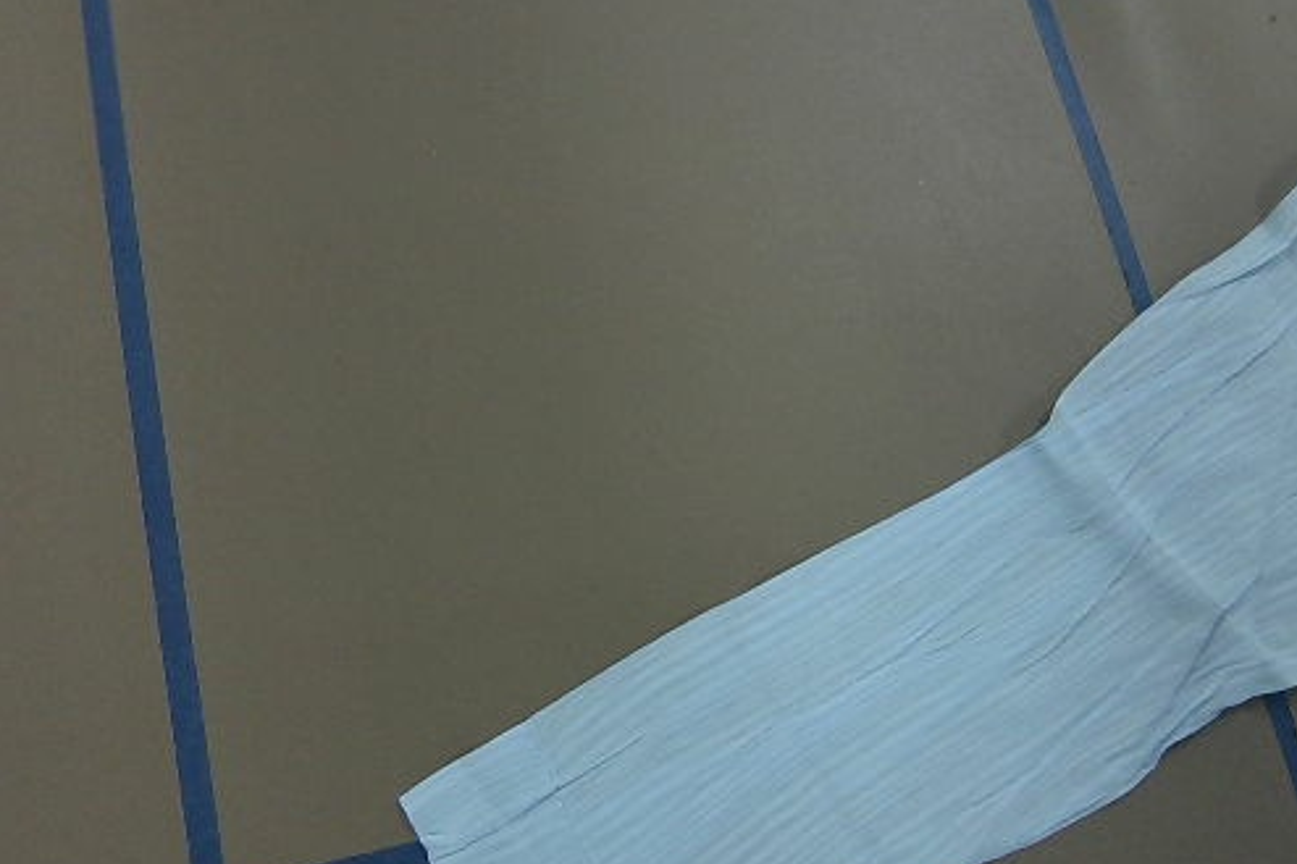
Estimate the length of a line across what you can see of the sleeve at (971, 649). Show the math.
Actual size ~ 13.1 cm
Edge pixels: (885, 524), (1084, 813)
Apparent size = sqrt((1084 - 885)**2 + (813 - 524)**2) = 351 px
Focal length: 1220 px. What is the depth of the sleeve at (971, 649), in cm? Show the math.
Distance = focal length * actual size / apparent size = 1220 * 13.1 / 351 = 45.5 cm
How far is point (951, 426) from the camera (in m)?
0.492
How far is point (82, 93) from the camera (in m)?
0.462
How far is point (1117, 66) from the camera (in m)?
0.558
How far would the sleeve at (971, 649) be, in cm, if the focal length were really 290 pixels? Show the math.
Distance = focal length * actual size / apparent size = 290 * 13.1 / 351 = 10.8 cm
